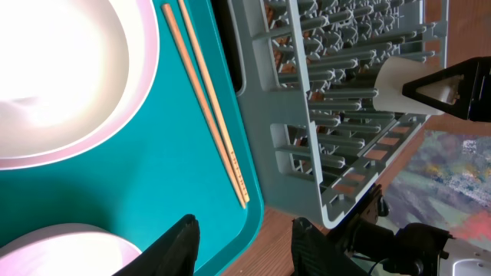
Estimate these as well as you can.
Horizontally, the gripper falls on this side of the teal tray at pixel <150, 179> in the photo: right
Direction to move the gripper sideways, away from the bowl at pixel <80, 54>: right.
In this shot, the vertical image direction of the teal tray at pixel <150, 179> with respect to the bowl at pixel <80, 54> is down.
